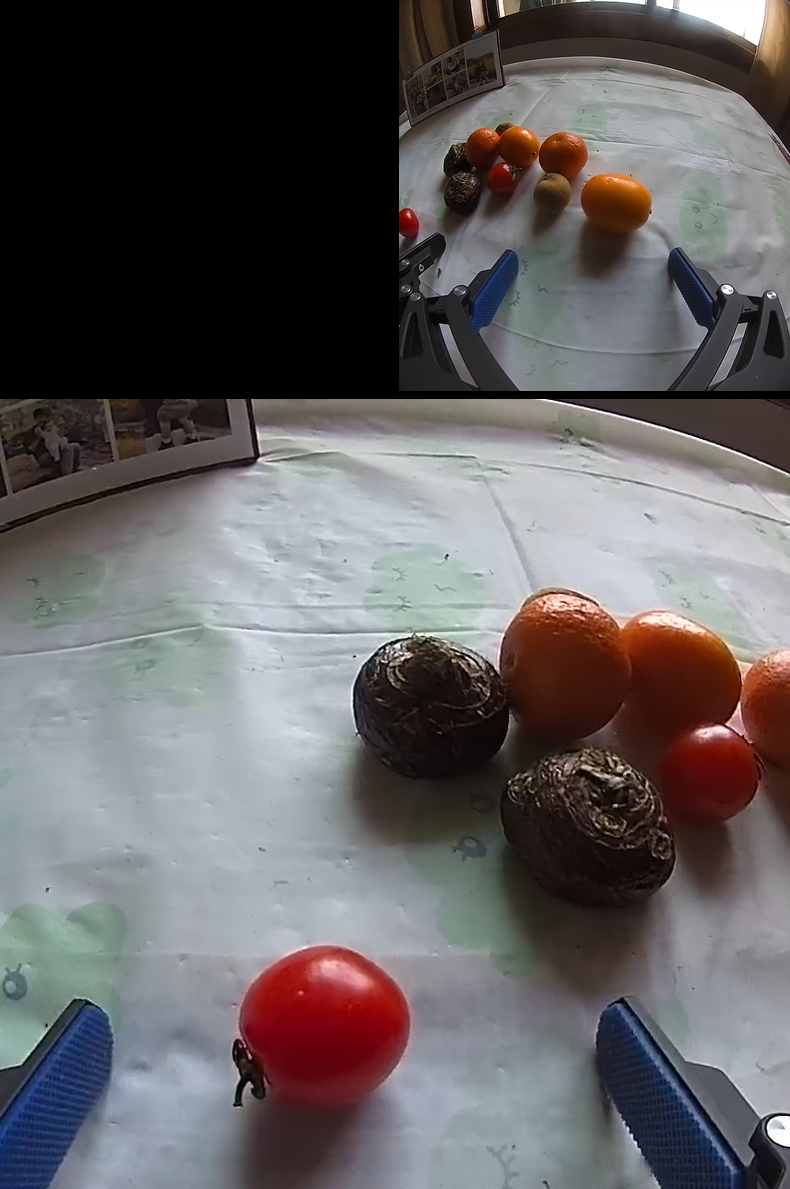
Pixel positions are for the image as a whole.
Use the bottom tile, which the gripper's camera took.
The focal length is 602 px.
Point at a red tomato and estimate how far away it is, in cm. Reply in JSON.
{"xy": [324, 1025], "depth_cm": 9.1}
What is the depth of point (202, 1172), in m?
0.10
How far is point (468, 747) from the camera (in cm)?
14.4
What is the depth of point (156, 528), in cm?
24.8
